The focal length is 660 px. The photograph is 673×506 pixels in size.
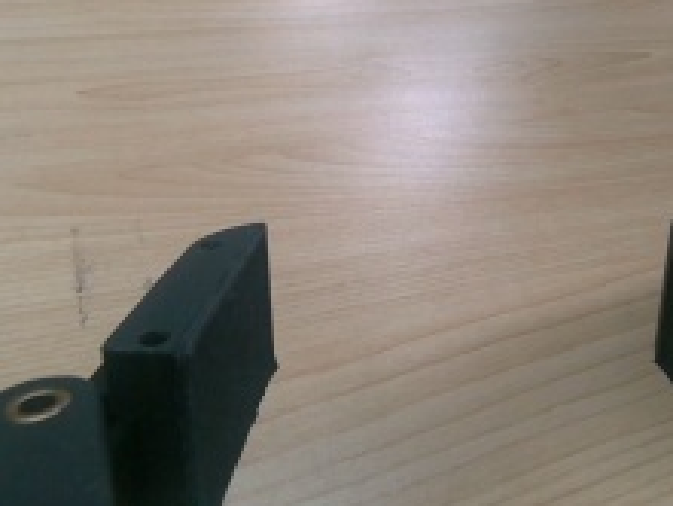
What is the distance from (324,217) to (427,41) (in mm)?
161

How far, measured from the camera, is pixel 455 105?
326 millimetres

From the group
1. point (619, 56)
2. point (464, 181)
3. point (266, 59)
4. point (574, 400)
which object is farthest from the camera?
point (619, 56)

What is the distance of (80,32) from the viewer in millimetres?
324

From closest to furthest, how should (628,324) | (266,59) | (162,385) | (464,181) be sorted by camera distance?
(162,385) < (628,324) < (464,181) < (266,59)

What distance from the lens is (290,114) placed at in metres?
0.30

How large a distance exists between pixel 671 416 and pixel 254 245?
0.18 m

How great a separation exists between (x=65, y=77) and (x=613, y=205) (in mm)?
250

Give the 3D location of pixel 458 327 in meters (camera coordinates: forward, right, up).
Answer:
(0.230, 0.043, -0.026)

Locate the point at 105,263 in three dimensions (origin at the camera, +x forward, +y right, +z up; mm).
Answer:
(231, -77, -3)

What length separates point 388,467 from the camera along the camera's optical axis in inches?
7.58

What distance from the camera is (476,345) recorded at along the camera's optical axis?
22.6cm

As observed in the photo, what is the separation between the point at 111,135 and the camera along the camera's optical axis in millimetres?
275

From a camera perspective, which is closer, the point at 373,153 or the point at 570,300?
the point at 570,300

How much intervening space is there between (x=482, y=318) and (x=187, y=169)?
0.13 metres

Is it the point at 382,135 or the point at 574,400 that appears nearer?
the point at 574,400

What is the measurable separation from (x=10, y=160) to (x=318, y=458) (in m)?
0.16

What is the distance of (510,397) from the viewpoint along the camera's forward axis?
21.3cm

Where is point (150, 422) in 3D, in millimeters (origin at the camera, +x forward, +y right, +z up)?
(73, -20, -18)

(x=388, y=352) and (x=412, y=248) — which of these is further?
(x=412, y=248)

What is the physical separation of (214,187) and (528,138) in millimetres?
154

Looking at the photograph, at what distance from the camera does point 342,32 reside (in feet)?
1.18

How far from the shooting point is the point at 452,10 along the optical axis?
39.7 cm
